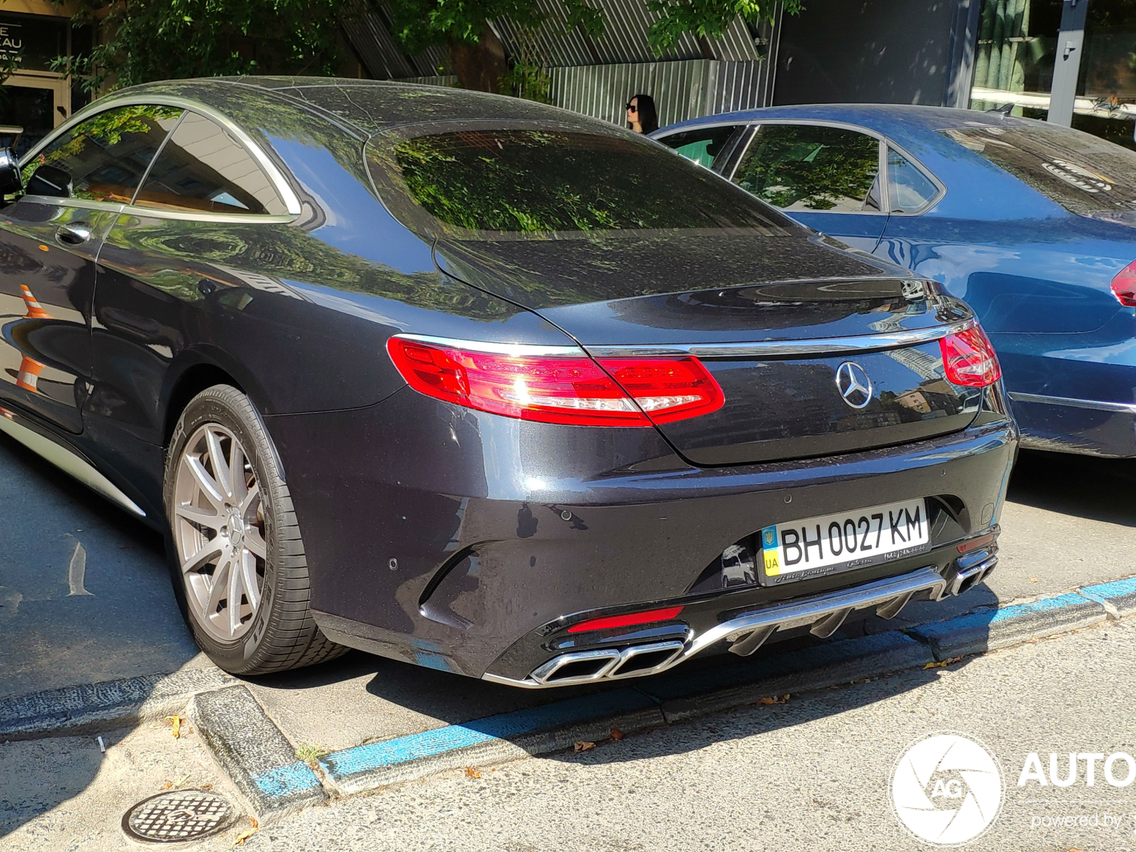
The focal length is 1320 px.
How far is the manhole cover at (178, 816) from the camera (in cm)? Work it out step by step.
Edges: (121, 822), (233, 810)
True size ≈ 23.4 cm
Apparent size = sqrt((233 - 121)^2 + (822 - 810)^2) = 113 px
Distance = focal length * true size / apparent size = 1320 * 23.4 / 113 = 273.3 cm
